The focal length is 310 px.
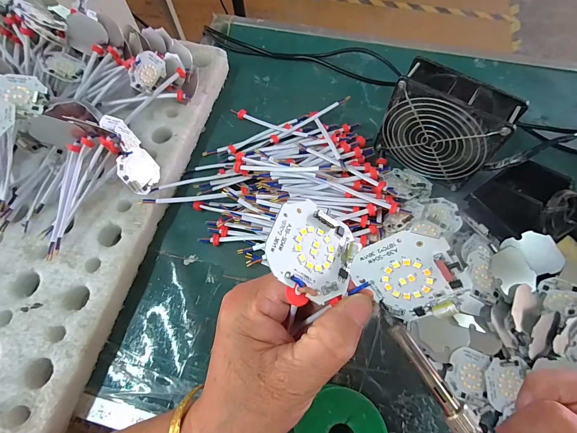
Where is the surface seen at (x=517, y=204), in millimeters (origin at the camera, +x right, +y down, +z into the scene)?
(265, -14, 358)

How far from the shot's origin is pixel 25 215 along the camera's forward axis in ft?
1.15

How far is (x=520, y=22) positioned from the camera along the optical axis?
158.4 centimetres

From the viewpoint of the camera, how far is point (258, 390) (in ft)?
0.48

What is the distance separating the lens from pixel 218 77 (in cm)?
44.7

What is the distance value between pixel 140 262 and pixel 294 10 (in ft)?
5.62

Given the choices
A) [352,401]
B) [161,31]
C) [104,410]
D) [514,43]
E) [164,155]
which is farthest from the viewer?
[514,43]

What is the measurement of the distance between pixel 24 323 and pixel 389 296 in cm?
34.9

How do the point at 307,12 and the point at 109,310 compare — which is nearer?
the point at 109,310

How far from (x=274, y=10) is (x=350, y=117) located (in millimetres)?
1556

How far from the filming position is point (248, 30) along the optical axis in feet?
1.72

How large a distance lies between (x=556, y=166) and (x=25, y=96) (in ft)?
2.00

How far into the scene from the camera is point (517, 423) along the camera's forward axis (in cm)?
15.0

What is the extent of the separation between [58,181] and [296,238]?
329 mm

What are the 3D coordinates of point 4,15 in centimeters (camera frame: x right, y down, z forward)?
(-34.4, -24.3, 37.5)

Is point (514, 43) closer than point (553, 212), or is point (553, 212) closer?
point (553, 212)

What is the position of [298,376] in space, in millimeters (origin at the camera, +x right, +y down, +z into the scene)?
(5, 74, 144)

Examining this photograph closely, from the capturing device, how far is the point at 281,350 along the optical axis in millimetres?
151

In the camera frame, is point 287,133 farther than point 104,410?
Yes

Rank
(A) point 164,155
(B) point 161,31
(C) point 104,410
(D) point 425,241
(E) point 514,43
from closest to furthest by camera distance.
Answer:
(D) point 425,241 → (C) point 104,410 → (A) point 164,155 → (B) point 161,31 → (E) point 514,43

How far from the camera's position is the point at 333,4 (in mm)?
1651

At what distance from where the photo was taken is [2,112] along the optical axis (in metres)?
0.28

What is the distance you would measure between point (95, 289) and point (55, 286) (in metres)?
0.04
